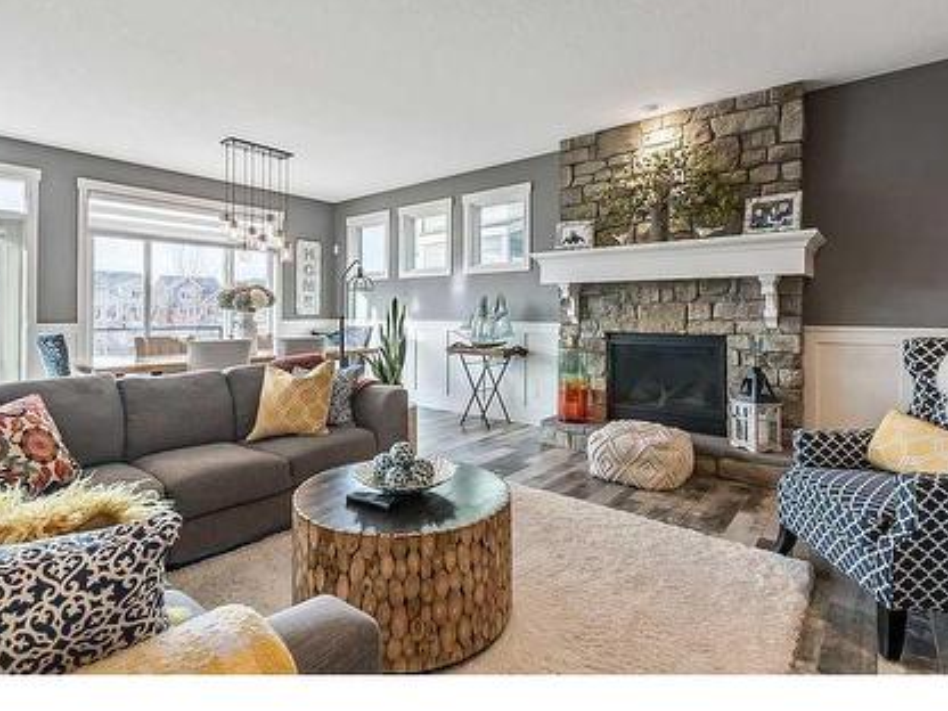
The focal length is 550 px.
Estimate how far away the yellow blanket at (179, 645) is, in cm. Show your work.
Endpoints: (76, 670), (298, 670)
Physical size: about 33.4 cm
Size in the image = 298 - 76 = 222 px
Depth = focal length * physical size / size in the image = 550 * 33.4 / 222 = 82.7 cm
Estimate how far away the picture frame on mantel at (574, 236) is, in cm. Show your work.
Endpoints: (556, 234), (594, 234)
Physical size: about 32.2 cm
Size in the image = 594 - 556 = 38 px
Depth = focal length * physical size / size in the image = 550 * 32.2 / 38 = 466.1 cm
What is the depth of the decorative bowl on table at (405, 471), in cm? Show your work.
Endpoints: (355, 468), (456, 468)
Physical size: about 37.2 cm
Size in the image = 456 - 355 = 101 px
Depth = focal length * physical size / size in the image = 550 * 37.2 / 101 = 202.6 cm
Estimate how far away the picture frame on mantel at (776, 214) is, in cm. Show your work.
Endpoints: (744, 214), (801, 210)
Physical size: about 38.7 cm
Size in the image = sqrt((801 - 744)^2 + (214 - 210)^2) = 57 px
Depth = focal length * physical size / size in the image = 550 * 38.7 / 57 = 373.4 cm
